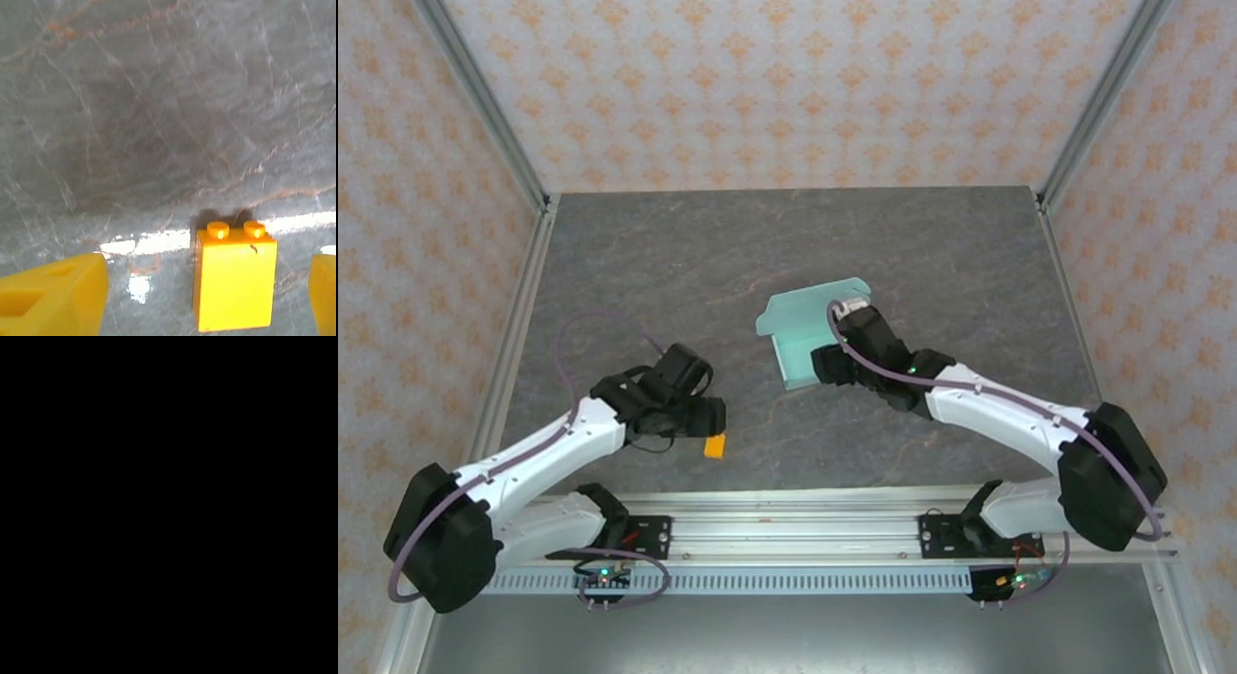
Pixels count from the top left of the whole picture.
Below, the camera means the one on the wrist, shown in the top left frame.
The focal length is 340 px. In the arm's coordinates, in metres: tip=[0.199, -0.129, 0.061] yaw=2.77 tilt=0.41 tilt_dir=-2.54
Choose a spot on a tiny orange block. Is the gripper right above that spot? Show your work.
Tiny orange block: at (234, 277)
Spot straight below the gripper: (180, 211)
Error right in the picture: about 0.019 m
Error up in the picture: about -0.025 m
Picture right, in the arm's axes = (cos(yaw), sin(yaw)) = (cos(2.77), sin(2.77)) = (-0.932, 0.363)
Picture up, in the arm's axes = (-sin(yaw), cos(yaw)) = (-0.363, -0.932)
Move = error right * picture right + error up * picture up = 0.019 * (-0.932, 0.363) + (-0.025) * (-0.363, -0.932) = (-0.009, 0.030) m
Goal = tip + move = (0.199, -0.129) + (-0.009, 0.030) = (0.190, -0.099) m
Length of the move = sqrt((-0.009)^2 + 0.030^2) = 0.031 m
Lined up (within 0.02 m)? 0.031 >= 0.02, so no
